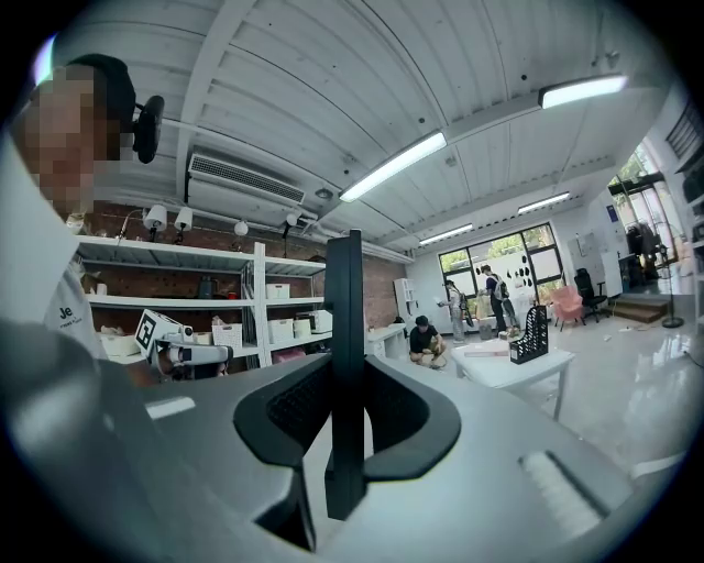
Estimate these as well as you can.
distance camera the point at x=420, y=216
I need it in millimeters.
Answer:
It's 3181 millimeters away.
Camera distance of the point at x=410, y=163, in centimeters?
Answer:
About 133.1 centimeters from the camera.
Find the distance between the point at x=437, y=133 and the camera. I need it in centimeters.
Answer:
Roughly 101.1 centimeters.
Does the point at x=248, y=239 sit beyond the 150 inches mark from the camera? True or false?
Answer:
False
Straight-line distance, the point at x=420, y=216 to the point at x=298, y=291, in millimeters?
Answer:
2782 millimeters
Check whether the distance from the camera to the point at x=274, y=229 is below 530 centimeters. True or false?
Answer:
True
